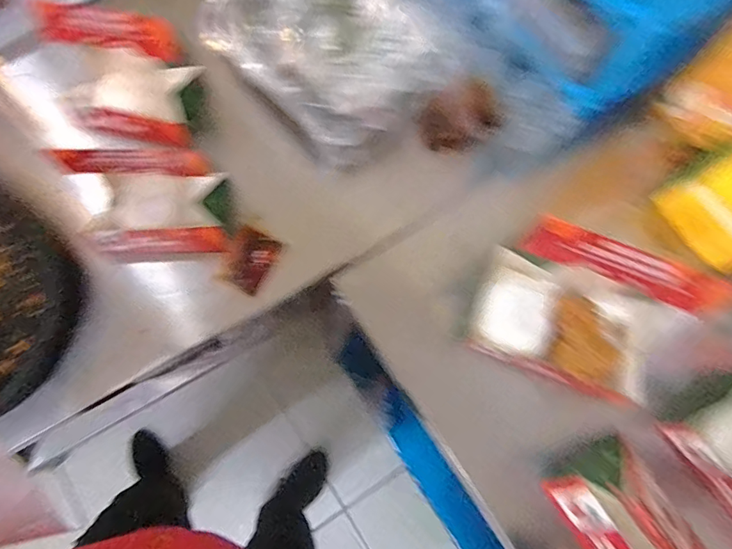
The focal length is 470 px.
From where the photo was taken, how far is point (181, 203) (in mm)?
612

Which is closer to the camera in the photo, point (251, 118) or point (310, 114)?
point (310, 114)

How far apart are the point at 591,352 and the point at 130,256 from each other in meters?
0.57

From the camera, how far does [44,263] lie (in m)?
0.58

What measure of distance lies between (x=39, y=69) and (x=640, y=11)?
2.652ft

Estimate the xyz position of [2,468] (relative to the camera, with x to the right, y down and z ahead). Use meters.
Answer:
(-0.230, 0.123, 0.282)

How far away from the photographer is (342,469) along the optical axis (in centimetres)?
128.4

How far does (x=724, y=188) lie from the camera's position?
58.2cm

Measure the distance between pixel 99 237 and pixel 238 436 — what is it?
0.86 metres

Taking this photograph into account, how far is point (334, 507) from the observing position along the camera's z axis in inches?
50.17

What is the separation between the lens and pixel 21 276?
57.0cm

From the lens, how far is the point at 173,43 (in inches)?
22.84

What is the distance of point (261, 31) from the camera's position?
2.001 feet

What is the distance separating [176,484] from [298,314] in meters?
0.57

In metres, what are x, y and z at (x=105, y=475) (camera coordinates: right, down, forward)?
(-0.696, 0.536, 1.212)

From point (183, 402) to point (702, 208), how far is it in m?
1.20

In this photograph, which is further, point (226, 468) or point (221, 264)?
point (226, 468)

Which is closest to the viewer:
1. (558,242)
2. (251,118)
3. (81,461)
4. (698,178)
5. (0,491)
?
(0,491)

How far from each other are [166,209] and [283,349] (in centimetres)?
75.0

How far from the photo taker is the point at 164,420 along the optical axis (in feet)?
4.15

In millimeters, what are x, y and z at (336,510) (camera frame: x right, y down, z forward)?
(-84, 637, 1276)

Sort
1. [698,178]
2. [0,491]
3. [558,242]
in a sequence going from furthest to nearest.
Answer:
[698,178], [558,242], [0,491]

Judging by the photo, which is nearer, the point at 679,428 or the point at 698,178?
the point at 679,428
